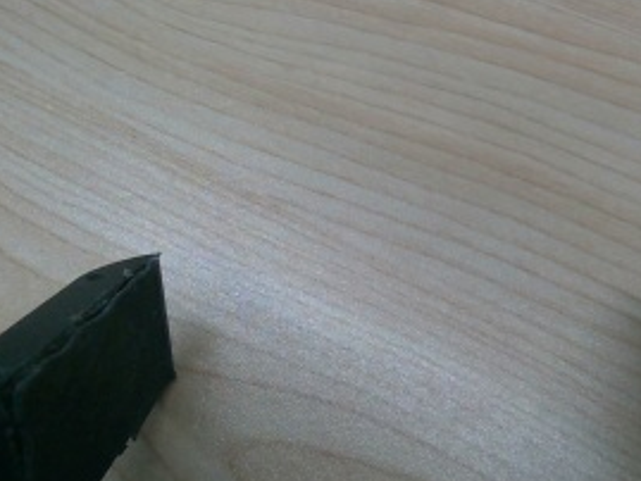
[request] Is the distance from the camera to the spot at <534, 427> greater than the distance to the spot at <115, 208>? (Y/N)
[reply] N
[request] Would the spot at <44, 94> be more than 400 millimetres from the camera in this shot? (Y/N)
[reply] N
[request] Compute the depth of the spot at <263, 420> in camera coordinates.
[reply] Around 101 millimetres.
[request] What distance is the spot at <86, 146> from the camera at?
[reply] The spot at <86, 146> sits about 133 millimetres away.
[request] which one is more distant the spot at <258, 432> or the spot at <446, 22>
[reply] Looks like the spot at <446, 22>.
